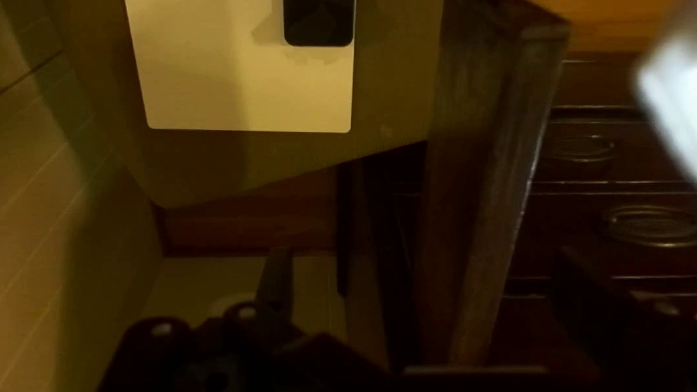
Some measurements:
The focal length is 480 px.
Relative to the camera, the board at (x=487, y=160) sits at a depth of 179mm.
Along the camera's viewing axis, pixel (x=506, y=350) is 306mm out.
Looking through the camera, pixel (x=446, y=218) is about 239mm away.
Pixel (x=656, y=184) sits 504mm from the camera.
Taking depth into account, pixel (x=148, y=237) and the board at (x=487, y=160) are 999mm apart.
Ranking pixel (x=148, y=237) and pixel (x=515, y=57) by depth, the farther comes out as pixel (x=148, y=237).
From the viewpoint of this photo, pixel (x=126, y=276) is 928mm away.
In camera coordinates, pixel (x=243, y=325) has a depth of 107mm.
